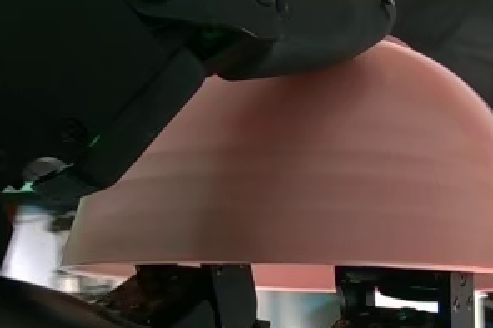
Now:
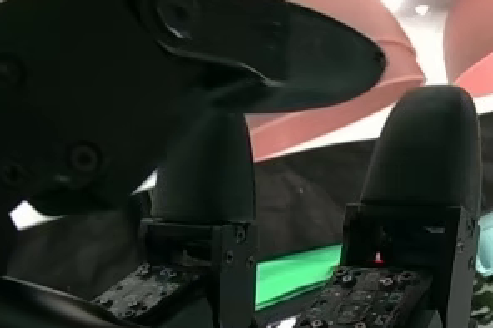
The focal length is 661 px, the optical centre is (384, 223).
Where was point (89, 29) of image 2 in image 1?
on the gripper
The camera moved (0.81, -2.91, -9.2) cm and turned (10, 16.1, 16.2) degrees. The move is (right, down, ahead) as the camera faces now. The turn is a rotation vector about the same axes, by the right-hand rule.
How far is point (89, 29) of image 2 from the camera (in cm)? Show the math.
In image 1: it moves with the camera, so can't triangulate
Depth by eye ≈ 7.4 cm
